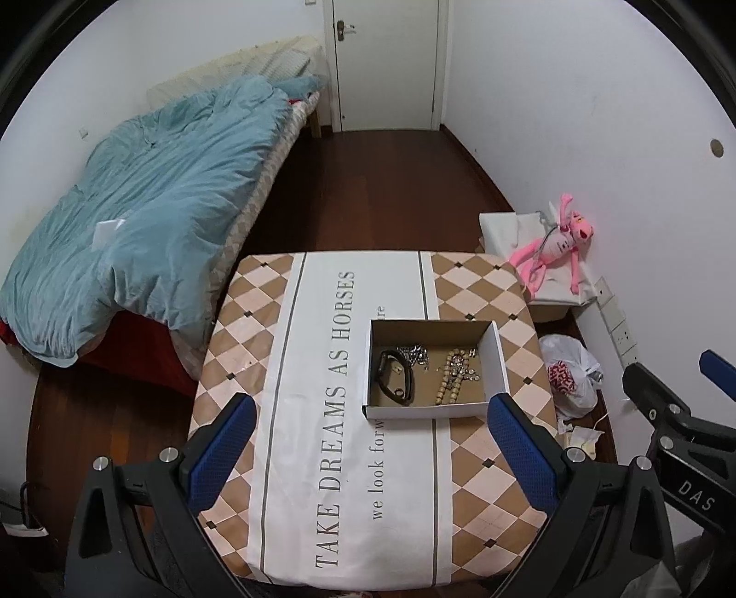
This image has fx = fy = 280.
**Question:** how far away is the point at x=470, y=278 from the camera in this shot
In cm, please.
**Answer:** It's about 51.0 cm away.

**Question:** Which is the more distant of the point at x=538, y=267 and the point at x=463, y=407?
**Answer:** The point at x=538, y=267 is the farther one.

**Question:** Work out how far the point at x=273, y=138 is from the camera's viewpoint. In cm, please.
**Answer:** 83.2 cm.

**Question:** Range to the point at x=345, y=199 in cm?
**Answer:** 143.0 cm or so.

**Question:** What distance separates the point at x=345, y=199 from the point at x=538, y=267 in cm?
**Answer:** Straight line: 102.6 cm.

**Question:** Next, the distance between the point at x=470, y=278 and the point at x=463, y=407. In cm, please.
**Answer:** Just about 27.5 cm.

